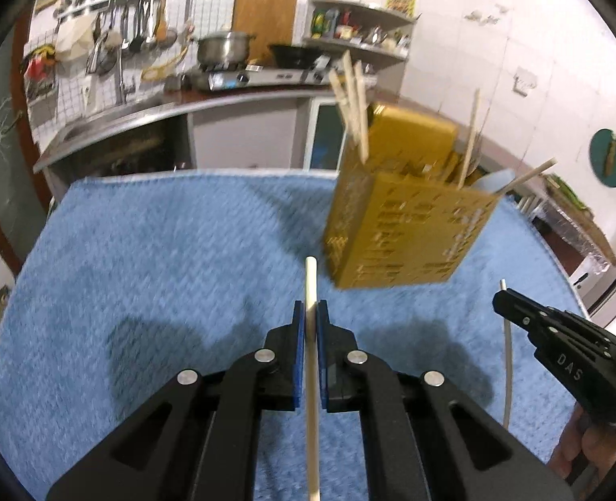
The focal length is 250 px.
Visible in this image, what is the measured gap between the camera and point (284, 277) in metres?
0.248

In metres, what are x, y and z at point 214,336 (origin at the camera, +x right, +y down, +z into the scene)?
(-0.080, 0.074, 0.194)

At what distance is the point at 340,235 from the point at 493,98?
162.0cm

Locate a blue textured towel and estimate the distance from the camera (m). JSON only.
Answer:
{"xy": [169, 253], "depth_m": 0.246}

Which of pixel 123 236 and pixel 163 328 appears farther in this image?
pixel 123 236

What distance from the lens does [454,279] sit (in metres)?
0.279

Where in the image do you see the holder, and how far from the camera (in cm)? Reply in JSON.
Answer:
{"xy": [406, 228], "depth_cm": 19.7}

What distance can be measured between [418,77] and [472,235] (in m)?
1.704

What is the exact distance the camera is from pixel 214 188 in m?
0.339

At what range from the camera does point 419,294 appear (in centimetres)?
25.5

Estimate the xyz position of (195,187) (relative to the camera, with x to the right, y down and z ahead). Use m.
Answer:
(-0.168, -0.093, 0.334)

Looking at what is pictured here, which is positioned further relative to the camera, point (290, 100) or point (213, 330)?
point (290, 100)

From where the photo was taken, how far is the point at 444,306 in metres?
0.247

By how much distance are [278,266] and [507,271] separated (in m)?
0.360

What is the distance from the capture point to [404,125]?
205 mm

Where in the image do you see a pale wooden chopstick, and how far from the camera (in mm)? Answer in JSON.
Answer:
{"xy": [311, 289], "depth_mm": 131}

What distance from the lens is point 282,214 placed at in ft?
1.035

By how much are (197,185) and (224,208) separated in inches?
3.02

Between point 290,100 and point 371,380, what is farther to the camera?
point 290,100

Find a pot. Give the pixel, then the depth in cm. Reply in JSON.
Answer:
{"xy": [222, 48], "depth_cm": 74.0}

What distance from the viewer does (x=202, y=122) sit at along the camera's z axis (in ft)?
2.634
